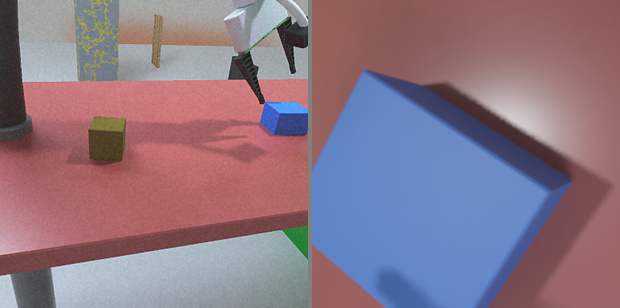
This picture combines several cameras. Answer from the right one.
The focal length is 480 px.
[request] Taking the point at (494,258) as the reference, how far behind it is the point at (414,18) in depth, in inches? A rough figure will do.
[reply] 2 inches.
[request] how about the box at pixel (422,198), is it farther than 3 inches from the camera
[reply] Yes.
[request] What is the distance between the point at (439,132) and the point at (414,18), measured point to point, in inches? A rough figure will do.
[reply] 3 inches.
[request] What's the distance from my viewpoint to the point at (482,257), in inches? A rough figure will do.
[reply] 6 inches.
